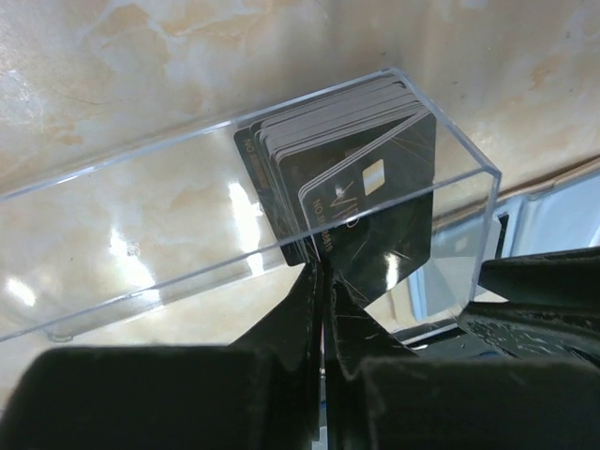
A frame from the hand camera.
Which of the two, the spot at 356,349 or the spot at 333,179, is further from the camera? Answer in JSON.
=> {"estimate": "spot at 333,179"}
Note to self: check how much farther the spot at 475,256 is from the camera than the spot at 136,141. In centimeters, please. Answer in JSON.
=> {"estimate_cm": 9.1}
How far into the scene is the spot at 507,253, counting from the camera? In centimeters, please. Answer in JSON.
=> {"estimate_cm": 25.1}
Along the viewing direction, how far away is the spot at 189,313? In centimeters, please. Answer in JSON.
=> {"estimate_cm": 22.7}
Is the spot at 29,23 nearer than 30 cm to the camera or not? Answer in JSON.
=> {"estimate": true}
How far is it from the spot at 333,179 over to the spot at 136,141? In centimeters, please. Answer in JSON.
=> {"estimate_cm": 7.1}
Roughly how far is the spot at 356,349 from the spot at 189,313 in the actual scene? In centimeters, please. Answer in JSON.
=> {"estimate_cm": 17.0}
